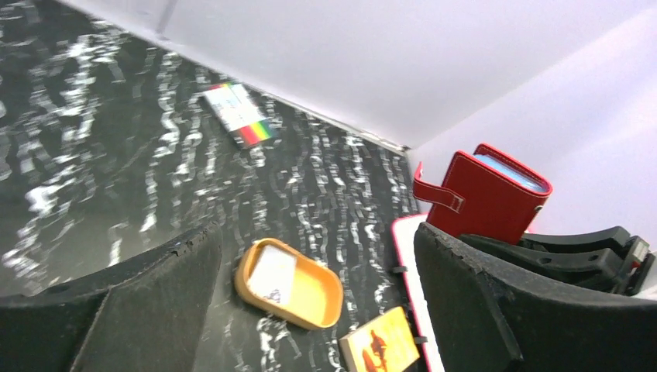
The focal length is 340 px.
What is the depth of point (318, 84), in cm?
80.2
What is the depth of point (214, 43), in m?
0.67
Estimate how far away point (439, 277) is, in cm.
11.8
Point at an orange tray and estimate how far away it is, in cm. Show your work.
Position in the image: (313, 309)
Edges: (276, 315), (306, 256)
Apparent size = √((306 − 276)² + (315 − 256)²) = 66 px
Physical size ≈ 11.1 cm
Depth = focal length × physical size ÷ apparent size = 340 × 11.1 ÷ 66 = 57.2 cm
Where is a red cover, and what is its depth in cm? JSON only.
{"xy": [484, 205], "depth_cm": 28.9}
